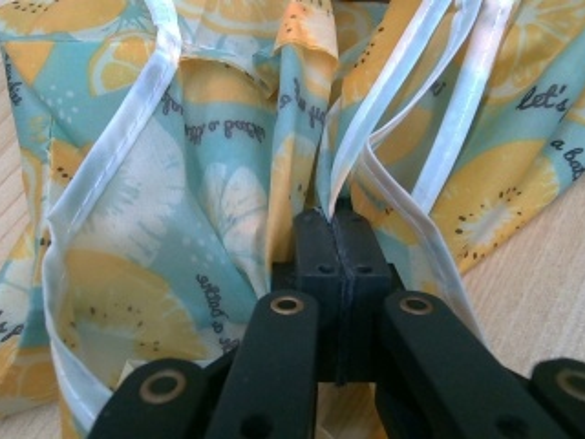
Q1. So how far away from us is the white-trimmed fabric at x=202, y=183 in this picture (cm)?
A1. 10

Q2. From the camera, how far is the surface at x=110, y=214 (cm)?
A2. 9

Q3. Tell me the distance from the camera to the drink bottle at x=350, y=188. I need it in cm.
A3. no drink bottle visible

